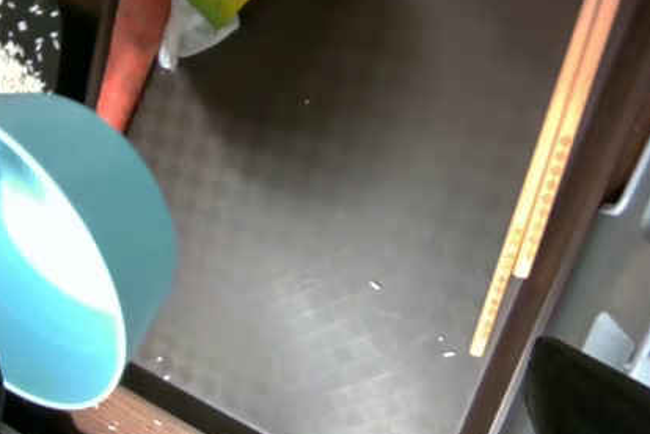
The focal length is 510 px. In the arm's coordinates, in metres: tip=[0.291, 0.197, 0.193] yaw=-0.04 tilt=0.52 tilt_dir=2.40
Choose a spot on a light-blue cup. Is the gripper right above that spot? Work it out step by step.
Light-blue cup: at (43, 279)
Going straight down, the gripper lands at: (414, 228)
Error right in the picture ~ -0.153 m
Error up in the picture ~ -0.019 m
Picture right, in the arm's axes = (cos(yaw), sin(yaw)) = (cos(-0.04), sin(-0.04)) = (0.999, -0.040)
Picture up, in the arm's axes = (-sin(yaw), cos(yaw)) = (0.040, 0.999)
Move = error right * picture right + error up * picture up = -0.153 * (0.999, -0.040) + (-0.019) * (0.040, 0.999) = (-0.154, -0.013) m
New position = tip + move = (0.291, 0.197) + (-0.154, -0.013) = (0.137, 0.184) m
Length of the move = sqrt((-0.154)**2 + (-0.013)**2) = 0.155 m
Lined up (within 0.02 m)? 0.155 >= 0.02, so no
